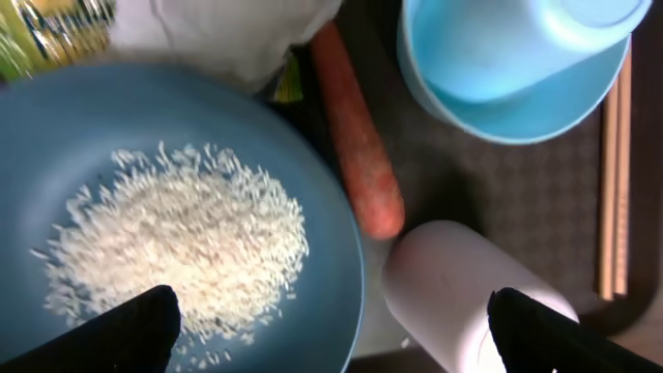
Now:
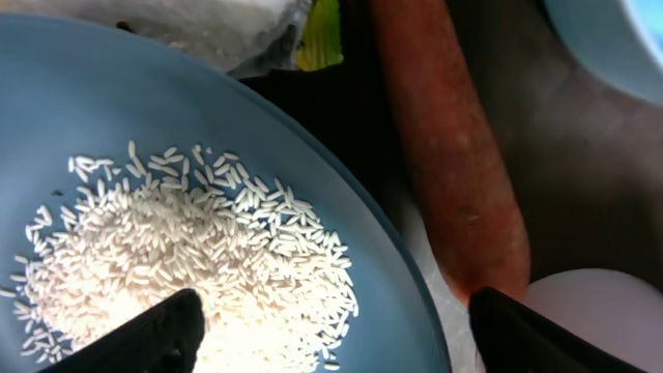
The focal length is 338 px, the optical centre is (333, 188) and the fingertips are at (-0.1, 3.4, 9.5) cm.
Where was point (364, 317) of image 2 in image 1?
[313, 256]
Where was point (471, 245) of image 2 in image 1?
[371, 195]
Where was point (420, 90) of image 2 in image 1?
[342, 114]
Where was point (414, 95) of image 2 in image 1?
[339, 117]
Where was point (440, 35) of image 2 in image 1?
[351, 87]
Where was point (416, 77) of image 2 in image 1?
[340, 107]
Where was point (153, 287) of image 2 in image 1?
[174, 235]
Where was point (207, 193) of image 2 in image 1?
[211, 175]
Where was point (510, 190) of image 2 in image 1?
[390, 167]
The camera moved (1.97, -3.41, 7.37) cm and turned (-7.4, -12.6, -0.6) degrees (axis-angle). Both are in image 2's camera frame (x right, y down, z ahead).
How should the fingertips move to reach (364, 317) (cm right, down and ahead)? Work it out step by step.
Same point in image 1: (313, 256)
Lens distortion: small
Without the rotation = (313, 256) rotated by (7.4, 12.6, 0.6) degrees = (387, 212)
Parallax in y = 212 − 317 = -105 px
Pixels from centre = 212 − 188 = 24 px
Depth = (focal length × move down − pixels from centre × move ahead) ÷ parallax = (338 × (-3.41) − 24 × 7.37) ÷ (-105) = (-1152.58 − 176.88) ÷ (-105) = -1329.46 ÷ (-105) = 12.7 cm
Right of the camera = (x − centre x) × depth ÷ focal length = (364 − 333) × 12.7 ÷ 338 = 1.2 cm
Down from the camera = (y − centre y) × depth ÷ focal length = (317 − 188) × 12.7 ÷ 338 = 4.8 cm
From the fingertips = (right, down, depth) − fingertips = (1.2, 4.8, 12.7) − (-0.1, 3.4, 9.5) = (1.3, 1.4, 3.2) cm
Would closing now pinch that exact spot? no
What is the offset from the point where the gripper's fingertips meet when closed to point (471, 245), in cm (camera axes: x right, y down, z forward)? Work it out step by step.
Same point in image 1: (371, 195)
Lens distortion: small
Without the rotation = (371, 195) rotated by (7.4, 12.6, 0.6) degrees = (450, 151)
Parallax in y = 151 − 245 = -94 px
Pixels from centre = 151 − 188 = -37 px
Depth = (focal length × move down − pixels from centre × move ahead) ÷ parallax = (338 × (-3.41) − (-37) × 7.37) ÷ (-94) = (-1152.58 − (-272.69)) ÷ (-94) = -879.89 ÷ (-94) = 9.4 cm
Right of the camera = (x − centre x) × depth ÷ focal length = (471 − 333) × 9.4 ÷ 338 = 3.8 cm
Down from the camera = (y − centre y) × depth ÷ focal length = (245 − 188) × 9.4 ÷ 338 = 1.6 cm
From the fingertips = (right, down, depth) − fingertips = (3.8, 1.6, 9.4) − (-0.1, 3.4, 9.5) = (3.9, -1.8, -0.1) cm
Would closing now pinch that exact spot? maybe
